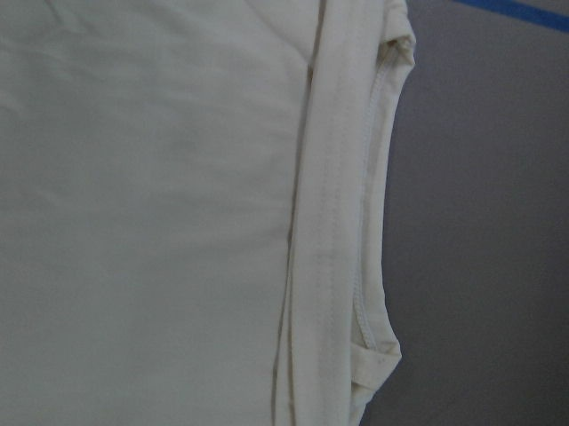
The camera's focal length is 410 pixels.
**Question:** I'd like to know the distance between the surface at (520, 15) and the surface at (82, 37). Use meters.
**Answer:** 0.241 m

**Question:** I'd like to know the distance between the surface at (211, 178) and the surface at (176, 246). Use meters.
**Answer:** 0.037 m

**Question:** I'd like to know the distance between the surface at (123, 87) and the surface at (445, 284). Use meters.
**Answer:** 0.195 m

